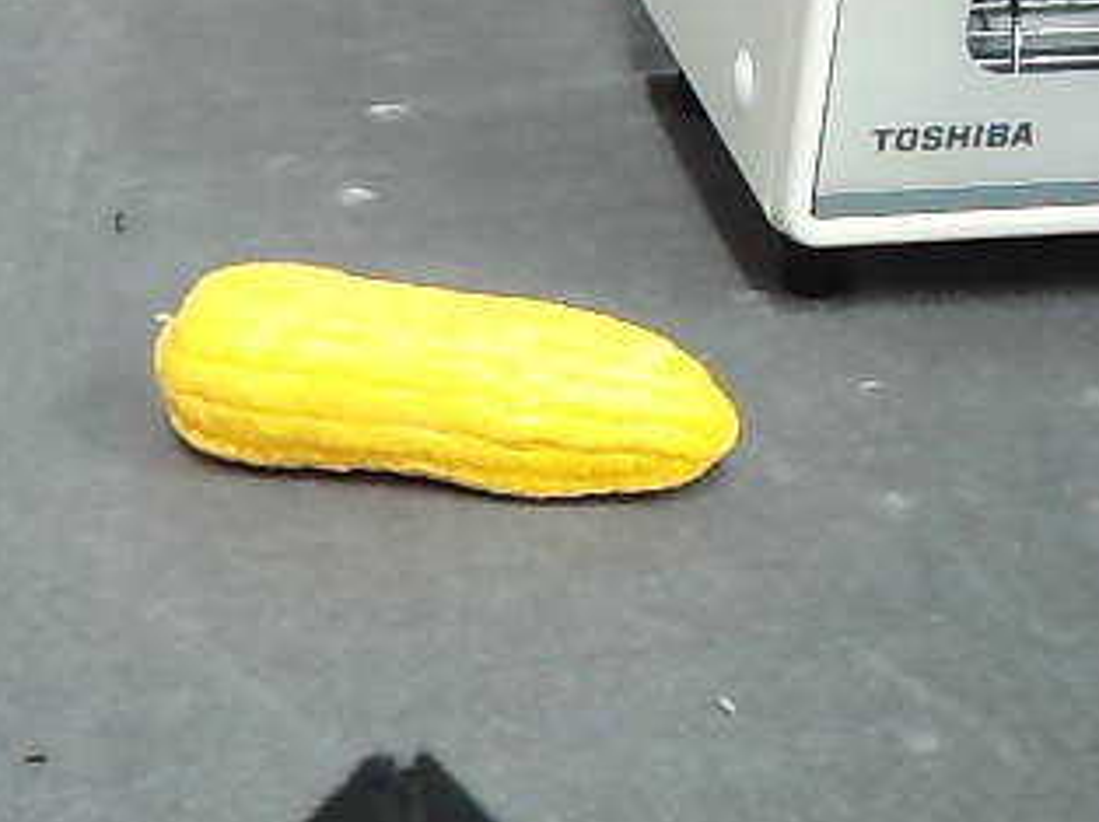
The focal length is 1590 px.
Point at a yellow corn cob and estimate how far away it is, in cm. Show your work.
Location: (288, 365)
Opposite edges: (155, 350), (736, 417)
Span in pixels = √((736 − 155)² + (417 − 350)²) = 585 px
Physical span ≈ 13.4 cm
Distance = focal length × physical span ÷ span in pixels = 1590 × 13.4 ÷ 585 = 36.4 cm
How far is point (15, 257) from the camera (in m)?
0.480
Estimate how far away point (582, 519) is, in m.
0.359
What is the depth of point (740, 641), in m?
0.322
